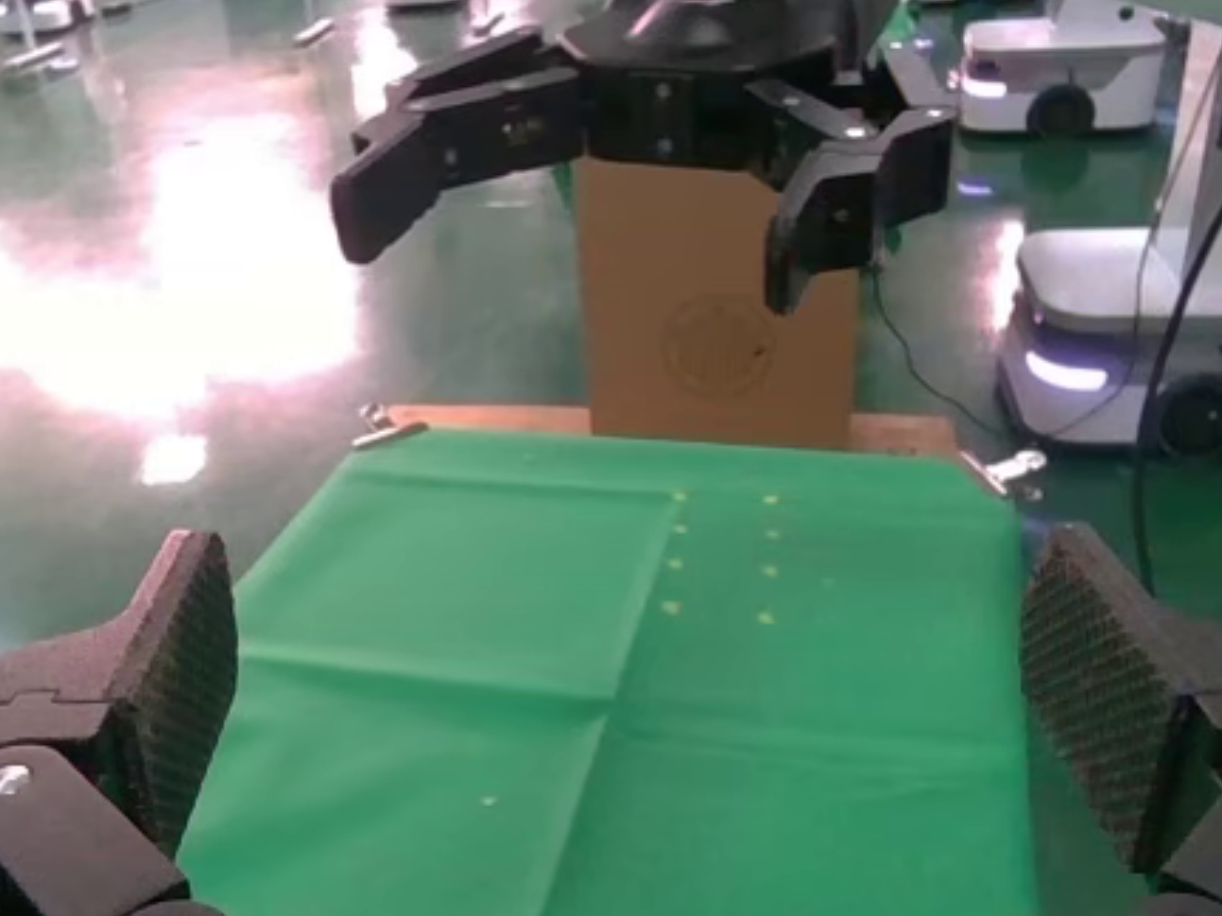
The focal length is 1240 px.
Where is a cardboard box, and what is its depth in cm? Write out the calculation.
Position in the image: (724, 372)
Opposite edges: (582, 298), (857, 311)
Span in the image = √((857 − 582)² + (311 − 298)²) = 275 px
Physical span ≈ 40.4 cm
Depth = focal length × physical span / span in the image = 1240 × 40.4 / 275 = 182.2 cm
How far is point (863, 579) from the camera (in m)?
0.945
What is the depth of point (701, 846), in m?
0.726
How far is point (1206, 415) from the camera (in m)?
2.205
